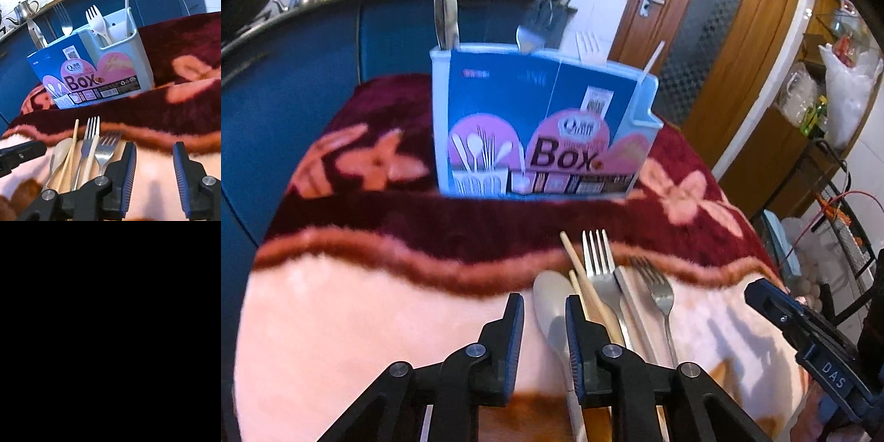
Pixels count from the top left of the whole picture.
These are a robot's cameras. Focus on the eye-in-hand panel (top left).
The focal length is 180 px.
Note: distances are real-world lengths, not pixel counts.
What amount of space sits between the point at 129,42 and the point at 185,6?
115.2cm

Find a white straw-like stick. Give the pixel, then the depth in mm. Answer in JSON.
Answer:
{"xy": [126, 7], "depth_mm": 231}

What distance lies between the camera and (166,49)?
0.32 meters

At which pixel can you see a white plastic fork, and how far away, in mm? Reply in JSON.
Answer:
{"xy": [95, 20], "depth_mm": 264}

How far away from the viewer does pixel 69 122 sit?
27.9cm

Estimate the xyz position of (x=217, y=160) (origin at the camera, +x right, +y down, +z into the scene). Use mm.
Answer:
(91, 46, 132)

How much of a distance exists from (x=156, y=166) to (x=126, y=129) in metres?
0.07

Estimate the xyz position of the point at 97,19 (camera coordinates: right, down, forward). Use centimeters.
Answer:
(-2.7, -14.5, 26.2)

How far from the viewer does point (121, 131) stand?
0.21m

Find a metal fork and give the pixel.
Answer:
(64, 20)

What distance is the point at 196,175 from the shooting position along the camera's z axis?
3.10 inches

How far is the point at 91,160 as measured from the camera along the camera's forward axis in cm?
20.1

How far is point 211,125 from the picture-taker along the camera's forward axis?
0.16 metres

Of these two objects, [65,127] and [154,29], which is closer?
[65,127]

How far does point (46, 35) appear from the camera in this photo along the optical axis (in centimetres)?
66.2

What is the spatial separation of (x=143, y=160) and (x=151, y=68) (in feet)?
0.60

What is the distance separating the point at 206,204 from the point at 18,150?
18.7 centimetres

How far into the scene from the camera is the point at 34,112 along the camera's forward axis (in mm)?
363

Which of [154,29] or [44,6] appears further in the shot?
[44,6]

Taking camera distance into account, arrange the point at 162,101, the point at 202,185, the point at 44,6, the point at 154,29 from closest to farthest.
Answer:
the point at 202,185
the point at 162,101
the point at 154,29
the point at 44,6
